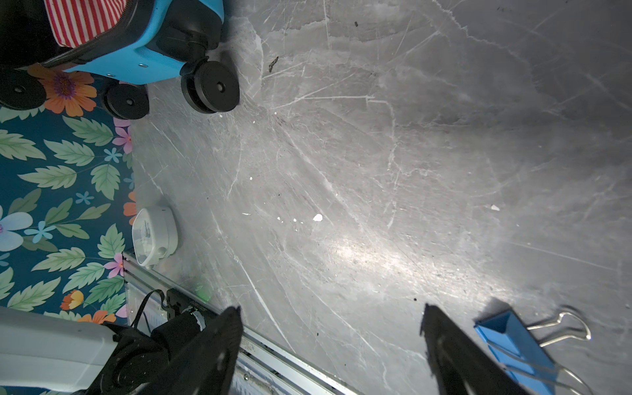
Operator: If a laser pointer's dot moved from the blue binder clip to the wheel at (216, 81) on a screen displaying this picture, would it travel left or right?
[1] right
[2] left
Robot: [2]
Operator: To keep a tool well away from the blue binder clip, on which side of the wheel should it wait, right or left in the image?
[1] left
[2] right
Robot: [1]
